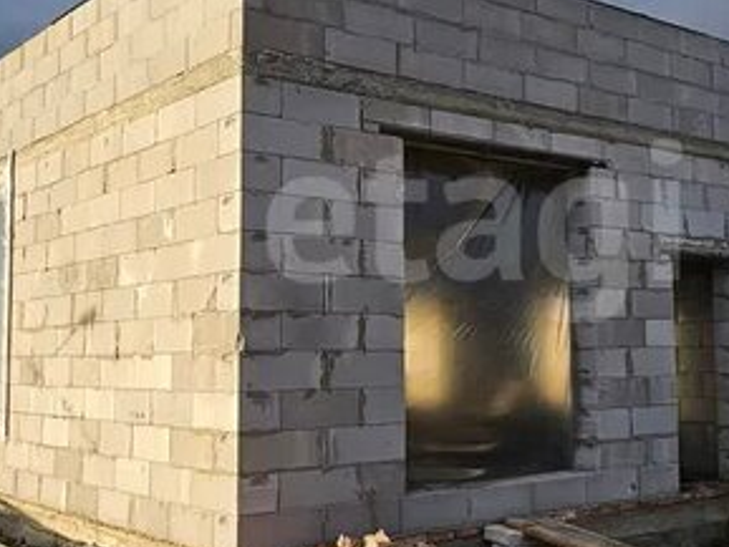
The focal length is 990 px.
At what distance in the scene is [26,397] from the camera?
8.44 meters

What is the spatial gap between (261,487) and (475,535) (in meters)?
1.62

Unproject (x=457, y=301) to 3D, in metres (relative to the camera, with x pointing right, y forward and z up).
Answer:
(0.72, 7.15, -0.21)

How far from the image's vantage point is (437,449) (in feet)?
22.7

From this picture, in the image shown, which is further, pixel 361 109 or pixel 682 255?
pixel 682 255

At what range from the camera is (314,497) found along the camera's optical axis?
611 cm

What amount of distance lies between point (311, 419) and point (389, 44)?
259cm

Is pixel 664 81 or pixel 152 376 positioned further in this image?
pixel 664 81

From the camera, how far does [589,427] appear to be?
732 cm

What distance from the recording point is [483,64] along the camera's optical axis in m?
7.19

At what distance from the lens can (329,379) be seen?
6264mm

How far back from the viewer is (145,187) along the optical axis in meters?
7.12

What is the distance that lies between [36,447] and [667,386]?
16.8 ft

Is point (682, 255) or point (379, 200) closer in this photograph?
point (379, 200)

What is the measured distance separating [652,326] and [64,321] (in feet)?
15.1

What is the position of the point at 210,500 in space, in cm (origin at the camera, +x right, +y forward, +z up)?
(-90, 610, -139)

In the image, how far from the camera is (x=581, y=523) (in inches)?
279

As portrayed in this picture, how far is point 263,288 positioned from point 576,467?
9.40ft

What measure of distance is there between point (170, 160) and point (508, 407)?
2959mm

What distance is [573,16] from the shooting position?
7.76 metres

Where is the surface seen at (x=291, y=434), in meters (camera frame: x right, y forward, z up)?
(-0.41, 6.07, -0.99)
